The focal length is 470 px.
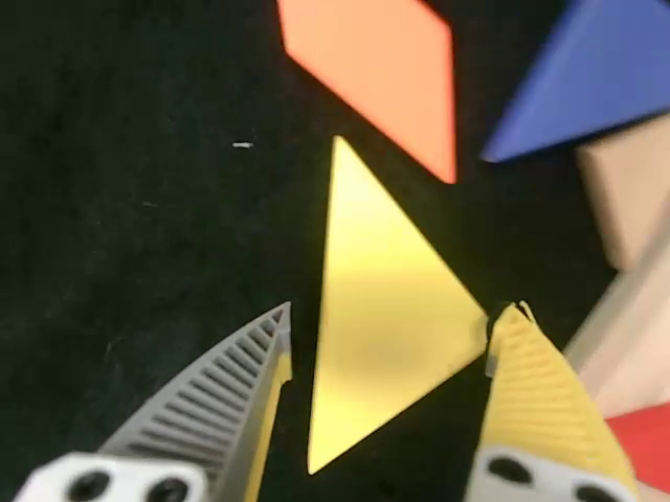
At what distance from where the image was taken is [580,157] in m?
0.118

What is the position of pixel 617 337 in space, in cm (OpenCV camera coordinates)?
(7.8, 2.5, 12.7)

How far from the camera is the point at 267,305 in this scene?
0.128 m

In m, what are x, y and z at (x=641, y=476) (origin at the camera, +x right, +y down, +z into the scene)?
(0.095, 0.069, 0.141)

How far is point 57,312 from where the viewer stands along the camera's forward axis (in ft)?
0.411

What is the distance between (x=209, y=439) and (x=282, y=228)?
5.5 cm

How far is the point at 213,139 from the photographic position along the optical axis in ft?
0.373

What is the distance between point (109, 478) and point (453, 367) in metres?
0.091

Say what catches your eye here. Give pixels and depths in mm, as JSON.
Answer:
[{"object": "yellow triangle", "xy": [372, 263], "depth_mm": 122}]

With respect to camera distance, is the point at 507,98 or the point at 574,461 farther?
the point at 507,98

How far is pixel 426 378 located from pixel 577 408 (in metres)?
0.047

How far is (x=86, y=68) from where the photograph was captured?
0.353ft

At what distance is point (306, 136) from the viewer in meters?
0.114

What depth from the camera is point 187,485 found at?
7.0 centimetres

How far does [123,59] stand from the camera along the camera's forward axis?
0.107 metres

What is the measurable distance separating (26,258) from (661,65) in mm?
157

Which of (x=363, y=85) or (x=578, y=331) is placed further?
(x=578, y=331)

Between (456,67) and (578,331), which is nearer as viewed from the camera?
(456,67)
